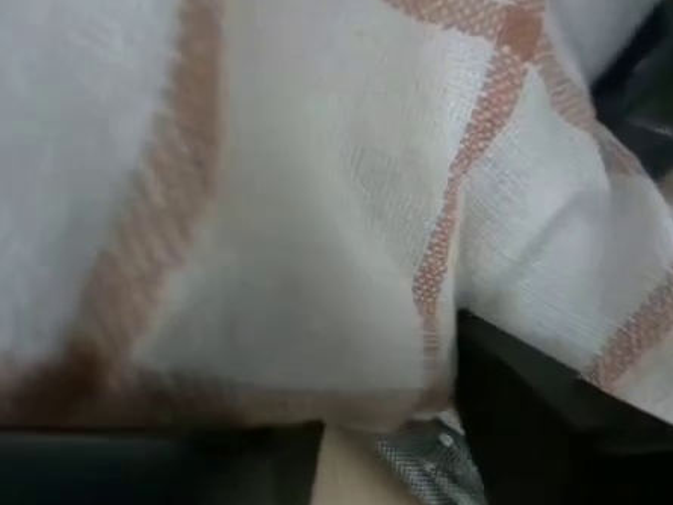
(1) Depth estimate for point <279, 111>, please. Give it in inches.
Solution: 3.2 inches.
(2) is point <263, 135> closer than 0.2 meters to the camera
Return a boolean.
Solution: True
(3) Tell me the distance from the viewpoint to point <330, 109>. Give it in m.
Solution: 0.083 meters.
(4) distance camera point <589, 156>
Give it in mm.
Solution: 99 millimeters.
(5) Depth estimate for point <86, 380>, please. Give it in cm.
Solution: 7.7 centimeters.
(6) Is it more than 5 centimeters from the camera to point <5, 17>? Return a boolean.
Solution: True
